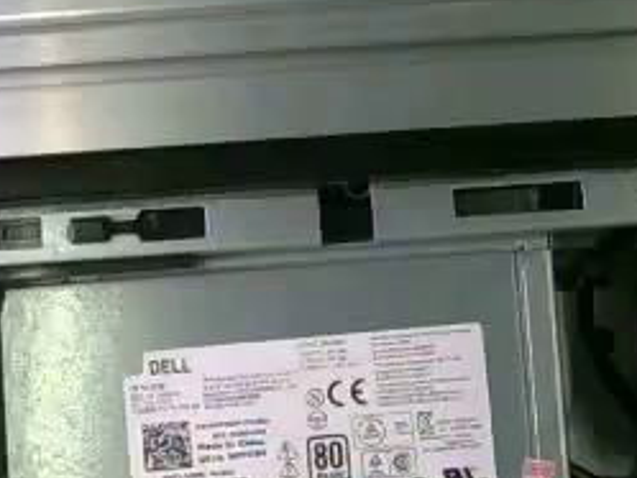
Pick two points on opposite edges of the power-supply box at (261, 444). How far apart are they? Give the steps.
Real size ≈ 11.9 cm
Opposite edges: (6, 463), (562, 423)
Size in the image = √((562 - 6)² + (463 - 423)²) = 557 px
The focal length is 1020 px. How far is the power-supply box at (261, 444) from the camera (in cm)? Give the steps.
Depth = focal length · real size / size in the image = 1020 · 11.9 / 557 = 21.8 cm
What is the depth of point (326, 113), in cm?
38.1
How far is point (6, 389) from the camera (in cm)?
21.4
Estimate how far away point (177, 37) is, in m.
0.38
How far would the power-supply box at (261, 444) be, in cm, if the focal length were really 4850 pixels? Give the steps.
Depth = focal length · real size / size in the image = 4850 · 11.9 / 557 = 103.6 cm
